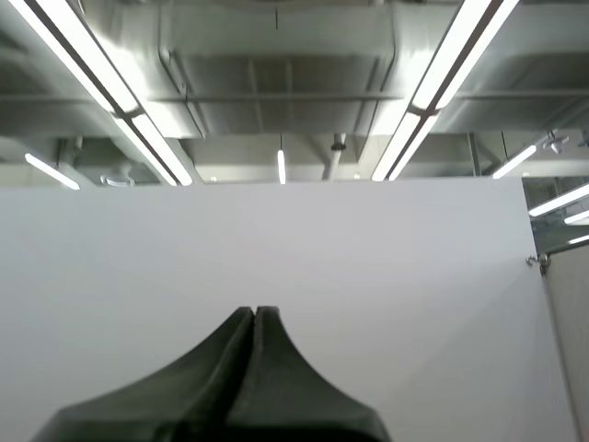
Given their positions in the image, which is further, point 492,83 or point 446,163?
point 446,163

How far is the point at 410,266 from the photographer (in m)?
0.597

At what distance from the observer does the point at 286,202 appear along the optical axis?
24.73 inches

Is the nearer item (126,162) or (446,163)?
(126,162)

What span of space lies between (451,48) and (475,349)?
1.724 metres

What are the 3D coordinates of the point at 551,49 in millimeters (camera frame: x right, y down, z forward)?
(1534, -1056, 2126)

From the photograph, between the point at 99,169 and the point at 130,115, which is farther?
the point at 99,169

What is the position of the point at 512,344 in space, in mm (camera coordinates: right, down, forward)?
(345, 193, 566)

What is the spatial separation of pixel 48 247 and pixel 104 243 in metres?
0.098

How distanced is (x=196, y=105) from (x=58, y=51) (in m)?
0.930

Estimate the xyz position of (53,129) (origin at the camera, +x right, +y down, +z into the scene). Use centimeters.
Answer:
(-200.4, -78.7, 291.2)

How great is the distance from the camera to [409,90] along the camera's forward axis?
2380 mm

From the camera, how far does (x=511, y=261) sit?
1.980 feet

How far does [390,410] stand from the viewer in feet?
1.764

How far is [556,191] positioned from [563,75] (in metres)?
3.417

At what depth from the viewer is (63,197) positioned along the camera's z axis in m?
0.633

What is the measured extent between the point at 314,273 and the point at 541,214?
609.3 cm

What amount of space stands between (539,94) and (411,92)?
92.4 centimetres

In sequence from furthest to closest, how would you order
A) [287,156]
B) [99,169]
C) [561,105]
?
1. [287,156]
2. [99,169]
3. [561,105]

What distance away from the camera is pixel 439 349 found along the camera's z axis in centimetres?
56.2

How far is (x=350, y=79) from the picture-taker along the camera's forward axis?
2299mm

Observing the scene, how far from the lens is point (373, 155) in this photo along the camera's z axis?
14.282 feet

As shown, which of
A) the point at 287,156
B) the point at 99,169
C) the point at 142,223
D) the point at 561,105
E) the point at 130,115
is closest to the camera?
the point at 142,223
